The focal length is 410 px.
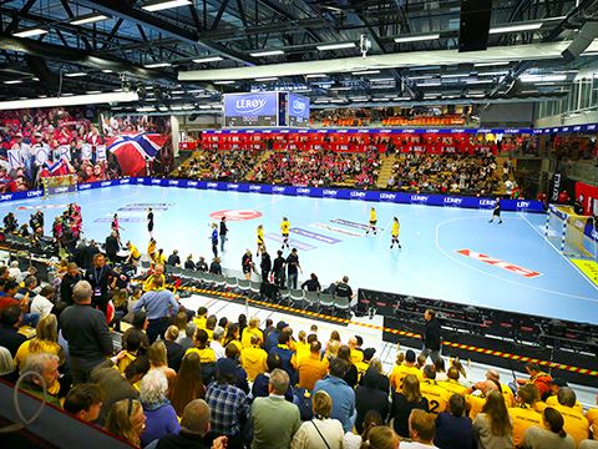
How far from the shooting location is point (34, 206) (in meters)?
28.4

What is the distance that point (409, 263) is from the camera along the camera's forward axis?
16.2 m

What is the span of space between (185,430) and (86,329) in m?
2.52

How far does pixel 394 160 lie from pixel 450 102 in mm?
7984

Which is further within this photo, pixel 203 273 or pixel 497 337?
pixel 203 273

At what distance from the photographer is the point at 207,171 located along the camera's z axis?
42494 mm

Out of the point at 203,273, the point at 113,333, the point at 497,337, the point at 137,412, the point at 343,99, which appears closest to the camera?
the point at 137,412

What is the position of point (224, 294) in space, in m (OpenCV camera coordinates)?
(-2.22, 2.10, 12.00)

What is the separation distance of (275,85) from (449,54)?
1519 cm

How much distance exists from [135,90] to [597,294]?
17294mm

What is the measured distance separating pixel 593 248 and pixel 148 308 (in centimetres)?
2028

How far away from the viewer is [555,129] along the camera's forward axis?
25498 mm

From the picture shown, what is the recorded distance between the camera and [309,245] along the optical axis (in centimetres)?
1854

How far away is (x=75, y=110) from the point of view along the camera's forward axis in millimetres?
35740

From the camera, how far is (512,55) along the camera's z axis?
12.1m

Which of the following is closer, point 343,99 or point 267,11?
point 267,11

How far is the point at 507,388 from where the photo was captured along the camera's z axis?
6104 mm

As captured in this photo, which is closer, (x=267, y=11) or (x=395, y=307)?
(x=395, y=307)

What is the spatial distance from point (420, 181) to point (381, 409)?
3033 centimetres

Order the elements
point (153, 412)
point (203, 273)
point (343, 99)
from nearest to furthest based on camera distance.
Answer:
point (153, 412)
point (203, 273)
point (343, 99)

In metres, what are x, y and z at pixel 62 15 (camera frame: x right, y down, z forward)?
(-9.02, -7.97, 15.08)

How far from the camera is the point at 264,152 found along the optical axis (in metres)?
43.5

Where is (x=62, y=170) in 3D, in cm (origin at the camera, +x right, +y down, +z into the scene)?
(-2091, -480, 3496)
